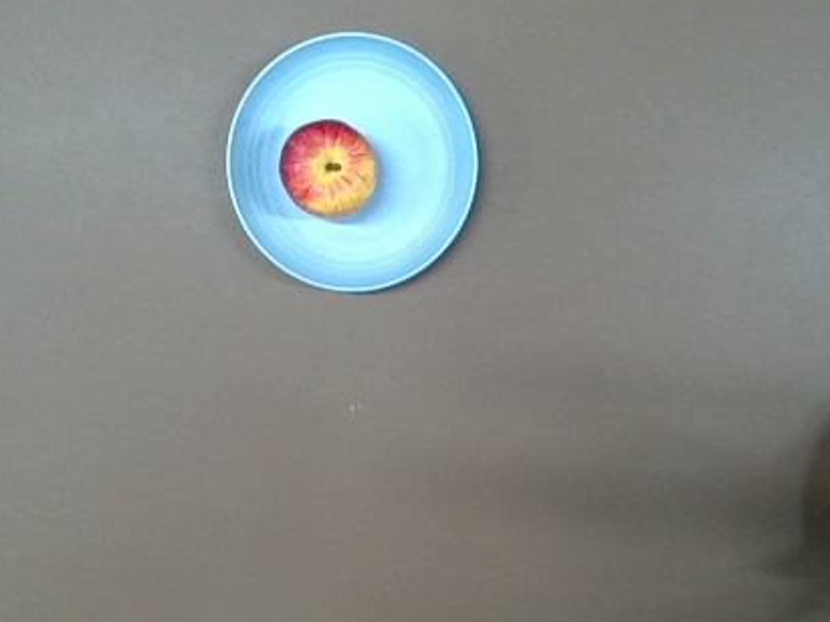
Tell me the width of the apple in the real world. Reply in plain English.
A gripper closing on the apple needs an opening of about 7.1 cm.
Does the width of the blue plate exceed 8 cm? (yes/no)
yes
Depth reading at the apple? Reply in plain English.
The apple lies at roughly 58.0 cm from the camera.
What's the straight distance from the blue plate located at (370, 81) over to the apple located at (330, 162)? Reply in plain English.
In the real scene, the blue plate located at (370, 81) and the apple located at (330, 162) are separated by 8.9 cm, point to point.
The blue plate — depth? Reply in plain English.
The blue plate is at a depth of 61.8 cm.
